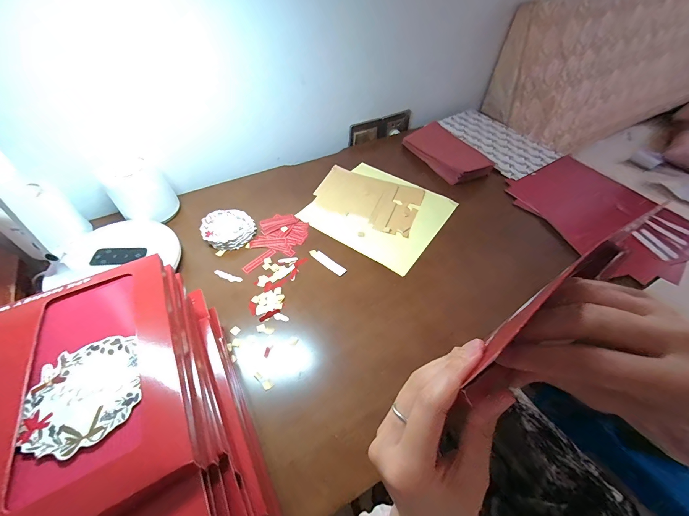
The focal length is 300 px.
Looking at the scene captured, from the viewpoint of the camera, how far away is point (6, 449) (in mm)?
156

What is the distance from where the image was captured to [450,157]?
2.041 feet

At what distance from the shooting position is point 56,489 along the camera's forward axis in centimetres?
14.2

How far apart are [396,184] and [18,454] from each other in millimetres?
578

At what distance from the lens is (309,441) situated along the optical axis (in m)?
0.310

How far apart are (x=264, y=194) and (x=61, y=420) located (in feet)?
1.516

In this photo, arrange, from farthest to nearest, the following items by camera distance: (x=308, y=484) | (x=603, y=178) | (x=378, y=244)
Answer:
(x=603, y=178), (x=378, y=244), (x=308, y=484)

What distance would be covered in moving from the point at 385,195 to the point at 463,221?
0.499ft

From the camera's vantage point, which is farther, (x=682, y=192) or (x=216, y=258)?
(x=682, y=192)

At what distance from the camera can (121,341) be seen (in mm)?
200

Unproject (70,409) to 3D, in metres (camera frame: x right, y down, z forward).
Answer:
(-0.153, 0.085, 0.167)

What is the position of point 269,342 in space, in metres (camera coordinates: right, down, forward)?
(-0.096, 0.108, 0.379)

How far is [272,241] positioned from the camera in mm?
491

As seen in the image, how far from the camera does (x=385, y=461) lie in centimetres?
17.2

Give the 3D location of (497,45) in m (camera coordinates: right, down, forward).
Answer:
(0.355, -0.492, 0.689)

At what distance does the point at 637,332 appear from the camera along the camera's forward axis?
0.154m

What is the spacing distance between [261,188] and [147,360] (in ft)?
1.441

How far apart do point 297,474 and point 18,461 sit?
210 mm

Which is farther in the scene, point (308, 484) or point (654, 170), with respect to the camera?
point (654, 170)

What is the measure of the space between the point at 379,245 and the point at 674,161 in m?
2.075

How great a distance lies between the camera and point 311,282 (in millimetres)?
439

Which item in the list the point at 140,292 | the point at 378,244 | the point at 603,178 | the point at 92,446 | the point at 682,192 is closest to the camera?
the point at 92,446

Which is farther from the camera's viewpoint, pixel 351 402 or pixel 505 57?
pixel 505 57
